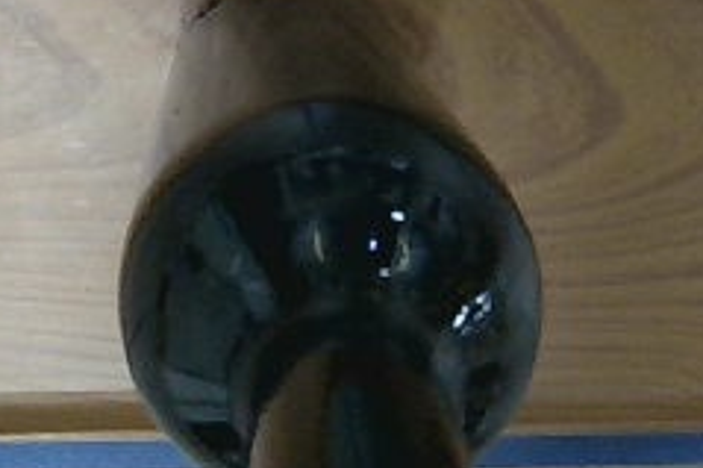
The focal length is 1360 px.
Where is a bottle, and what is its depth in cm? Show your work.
Pixel: (330, 307)
Edges: (133, 367), (527, 367)
Span in pixels = 527 - 133 = 394 px
True span ≈ 6.3 cm
Distance from the camera = focal length · true span / span in pixels = 1360 · 6.3 / 394 = 21.7 cm
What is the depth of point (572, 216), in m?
0.390
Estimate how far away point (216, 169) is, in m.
0.222
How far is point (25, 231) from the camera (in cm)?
39.1
